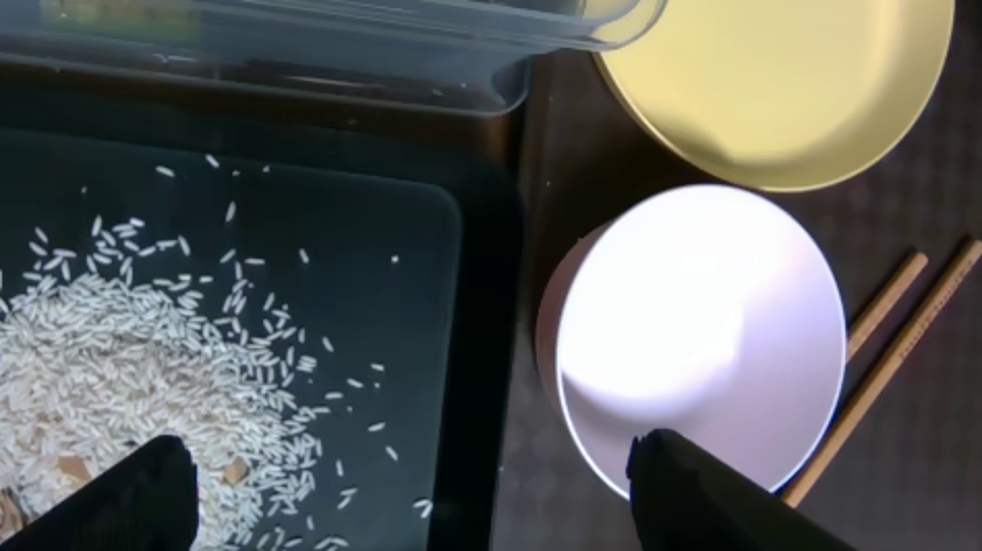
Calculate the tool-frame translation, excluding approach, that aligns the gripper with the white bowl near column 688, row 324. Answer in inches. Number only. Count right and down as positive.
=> 4.7, 3.5
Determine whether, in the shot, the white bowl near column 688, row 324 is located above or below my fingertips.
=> above
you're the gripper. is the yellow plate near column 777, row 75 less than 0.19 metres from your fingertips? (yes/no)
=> no
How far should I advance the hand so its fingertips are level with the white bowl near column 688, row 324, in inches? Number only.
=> 6.6
